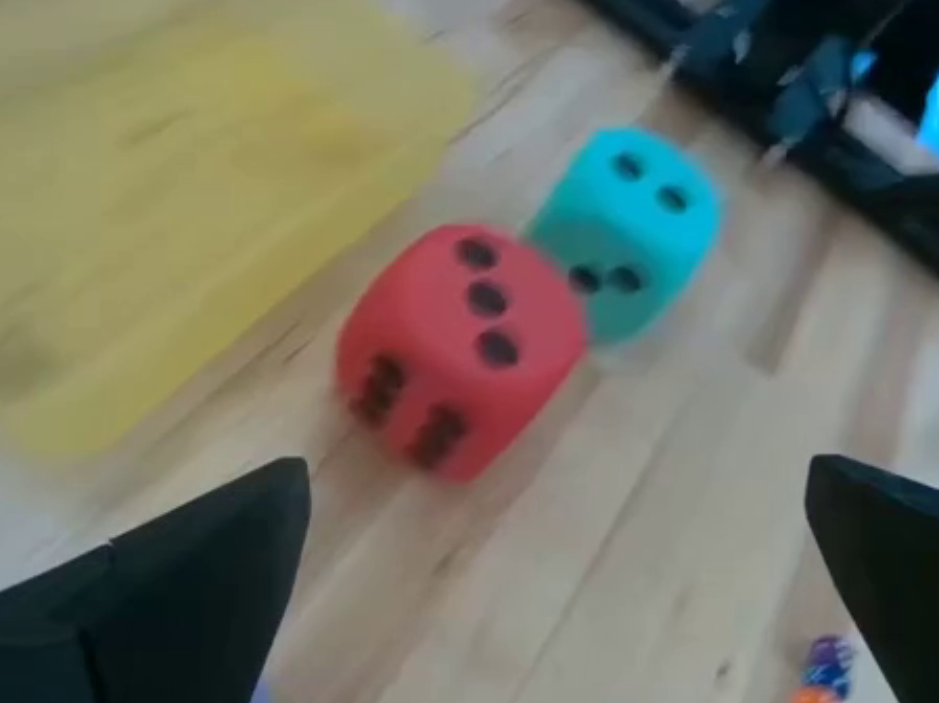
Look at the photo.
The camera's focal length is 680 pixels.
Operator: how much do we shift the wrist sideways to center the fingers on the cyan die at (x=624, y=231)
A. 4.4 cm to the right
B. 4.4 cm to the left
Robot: A
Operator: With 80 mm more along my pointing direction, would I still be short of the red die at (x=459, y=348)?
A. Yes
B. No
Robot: A
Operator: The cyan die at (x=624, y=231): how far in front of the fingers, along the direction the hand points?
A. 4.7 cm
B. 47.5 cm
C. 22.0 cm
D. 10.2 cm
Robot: C
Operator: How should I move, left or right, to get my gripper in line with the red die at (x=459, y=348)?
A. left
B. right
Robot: A
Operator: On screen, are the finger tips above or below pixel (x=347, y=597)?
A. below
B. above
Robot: B
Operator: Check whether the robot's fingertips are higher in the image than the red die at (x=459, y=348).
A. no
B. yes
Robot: A
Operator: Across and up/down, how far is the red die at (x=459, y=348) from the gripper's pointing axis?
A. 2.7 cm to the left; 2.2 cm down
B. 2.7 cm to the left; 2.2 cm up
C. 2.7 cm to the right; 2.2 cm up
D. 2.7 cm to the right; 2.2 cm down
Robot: A
